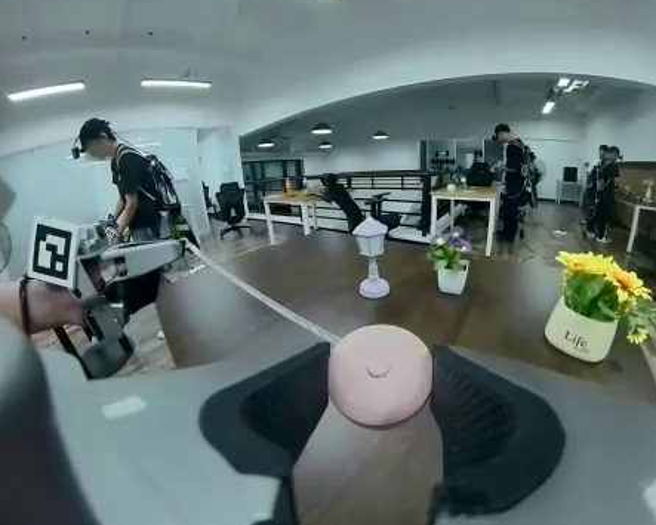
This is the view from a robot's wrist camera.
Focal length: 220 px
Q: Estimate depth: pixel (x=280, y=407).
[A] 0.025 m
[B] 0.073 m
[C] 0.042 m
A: B
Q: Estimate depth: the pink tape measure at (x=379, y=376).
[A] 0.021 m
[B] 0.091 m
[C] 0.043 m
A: B
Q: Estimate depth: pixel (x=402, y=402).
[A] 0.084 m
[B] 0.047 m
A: A
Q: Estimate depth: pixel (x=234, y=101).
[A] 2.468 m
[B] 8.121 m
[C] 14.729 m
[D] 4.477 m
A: D
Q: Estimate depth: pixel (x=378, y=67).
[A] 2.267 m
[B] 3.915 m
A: A
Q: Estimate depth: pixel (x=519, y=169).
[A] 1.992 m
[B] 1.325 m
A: A
